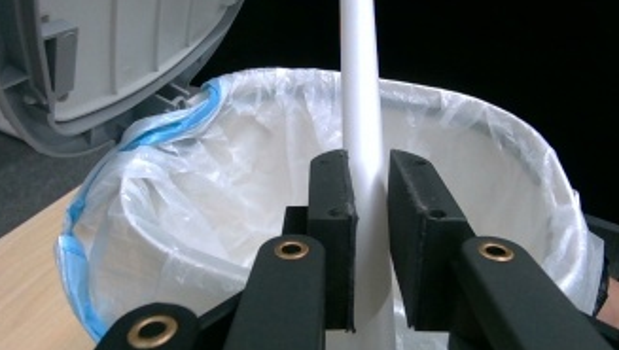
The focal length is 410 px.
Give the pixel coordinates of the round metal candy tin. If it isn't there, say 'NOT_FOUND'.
NOT_FOUND
Locate the raised lid with one point. If it isn't there, say 'NOT_FOUND'.
x=139, y=16
How far is the tube from me, looking through this camera? (Unit: cm) No need to be exact. Don't use digits. If it isn't there, say 'NOT_FOUND'.
thirteen centimetres
Point to a liner. If it isn't there, say 'NOT_FOUND'.
x=195, y=178
